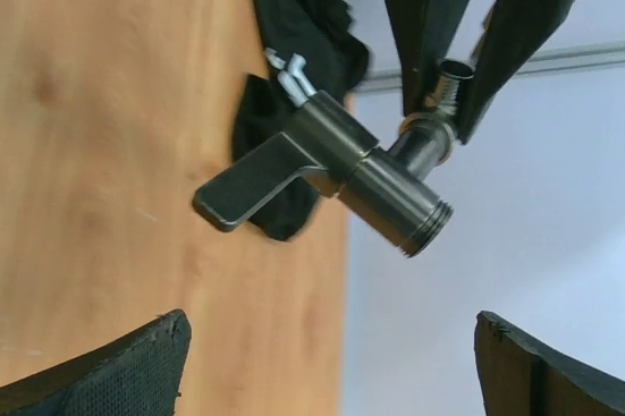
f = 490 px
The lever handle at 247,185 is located 0.049 metres from the end effector's fingertips.
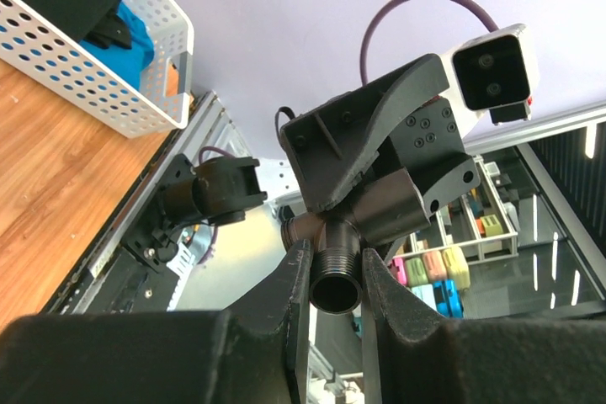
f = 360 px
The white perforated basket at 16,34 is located 0.390 metres from the end effector's fingertips.
